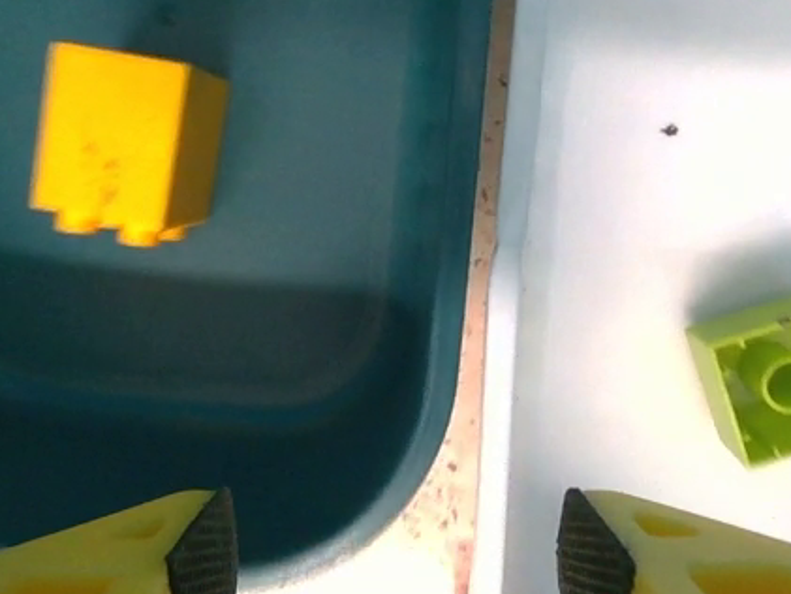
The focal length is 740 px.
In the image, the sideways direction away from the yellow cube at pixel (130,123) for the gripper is right.
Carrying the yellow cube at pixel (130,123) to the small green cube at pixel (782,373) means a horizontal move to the right in the frame.
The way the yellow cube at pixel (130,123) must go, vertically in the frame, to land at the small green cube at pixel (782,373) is down.
